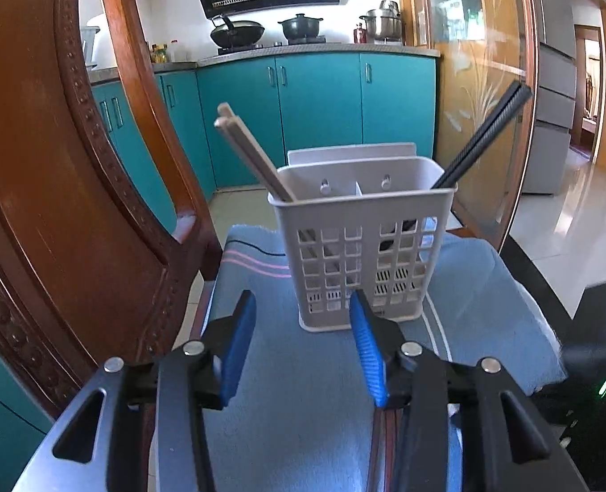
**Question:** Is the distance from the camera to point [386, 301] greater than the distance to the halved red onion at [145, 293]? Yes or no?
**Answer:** not found

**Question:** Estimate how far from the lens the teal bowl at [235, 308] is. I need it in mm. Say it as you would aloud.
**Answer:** not in frame

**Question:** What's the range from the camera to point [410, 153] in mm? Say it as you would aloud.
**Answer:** two hundred thirty-eight millimetres

